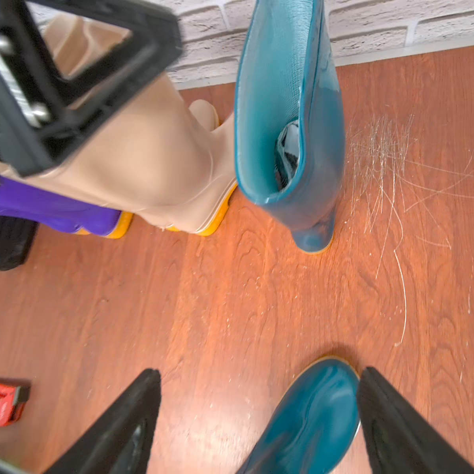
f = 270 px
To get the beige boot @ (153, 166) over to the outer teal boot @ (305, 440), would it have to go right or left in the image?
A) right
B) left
A
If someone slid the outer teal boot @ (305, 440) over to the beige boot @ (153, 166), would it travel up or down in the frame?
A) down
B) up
B
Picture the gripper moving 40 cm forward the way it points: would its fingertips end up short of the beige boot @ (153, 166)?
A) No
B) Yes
A
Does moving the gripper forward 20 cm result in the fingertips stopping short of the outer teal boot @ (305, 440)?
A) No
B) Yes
A
